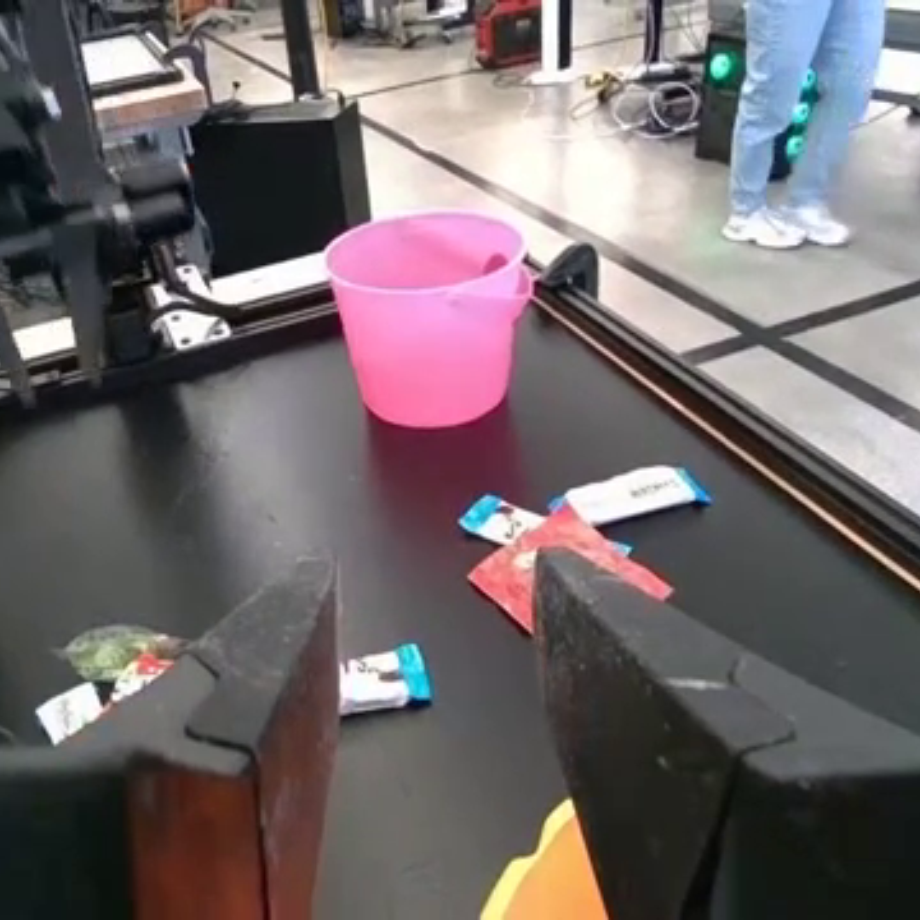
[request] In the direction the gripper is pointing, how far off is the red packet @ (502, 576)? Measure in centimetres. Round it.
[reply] Close to 32 centimetres.
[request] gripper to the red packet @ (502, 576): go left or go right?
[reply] Hmm, right.
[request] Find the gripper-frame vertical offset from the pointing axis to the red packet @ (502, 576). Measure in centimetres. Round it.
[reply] It's 17 centimetres down.
